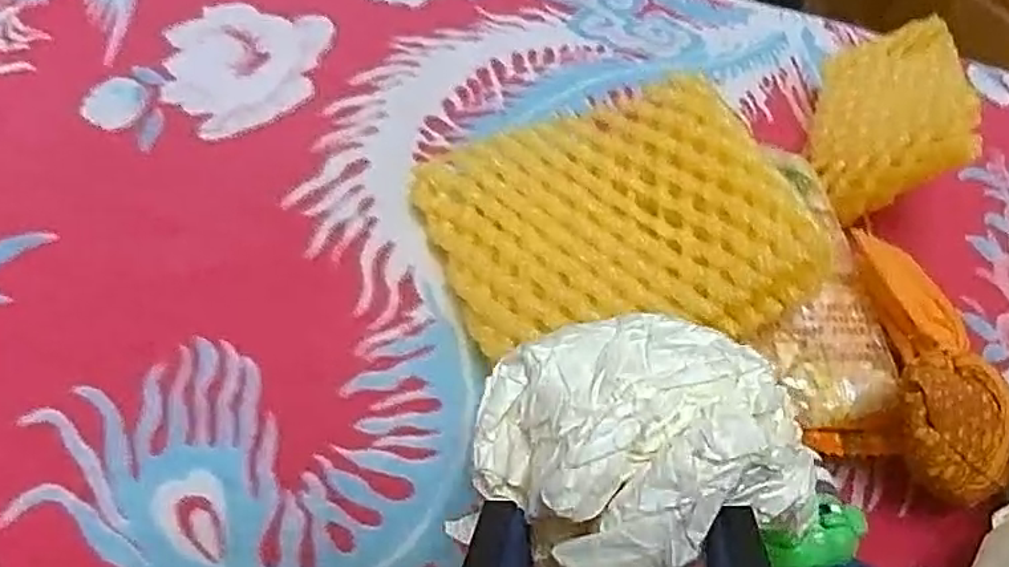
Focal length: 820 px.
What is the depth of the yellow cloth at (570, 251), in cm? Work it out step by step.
Actual size ≈ 8.2 cm
Edges: (451, 290), (786, 183)
Size in pixels = √((786 - 451)² + (290 - 183)²) = 352 px
Distance from the camera = focal length · actual size / size in pixels = 820 · 8.2 / 352 = 19.1 cm
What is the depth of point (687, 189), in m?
0.194
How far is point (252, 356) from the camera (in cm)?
17.4
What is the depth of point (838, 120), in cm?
25.3
